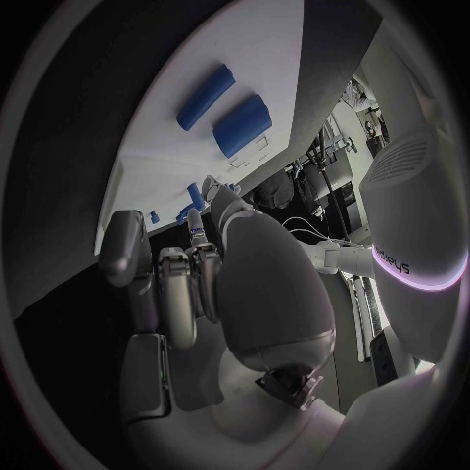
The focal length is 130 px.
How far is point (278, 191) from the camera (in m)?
1.422
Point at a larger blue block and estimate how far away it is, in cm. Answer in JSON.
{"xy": [252, 117], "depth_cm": 10.9}
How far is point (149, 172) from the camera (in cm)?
10.9
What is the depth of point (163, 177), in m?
0.131
